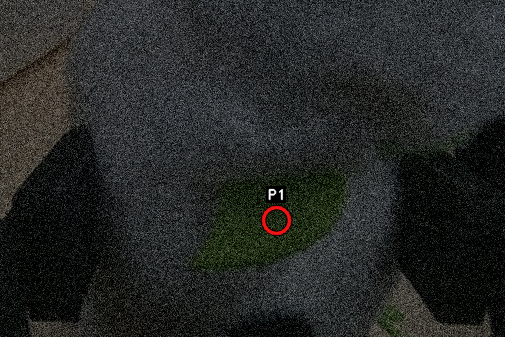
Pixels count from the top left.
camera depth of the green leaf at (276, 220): 7.4 centimeters
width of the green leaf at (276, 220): 1.4 centimeters
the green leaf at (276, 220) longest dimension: 2.3 centimeters
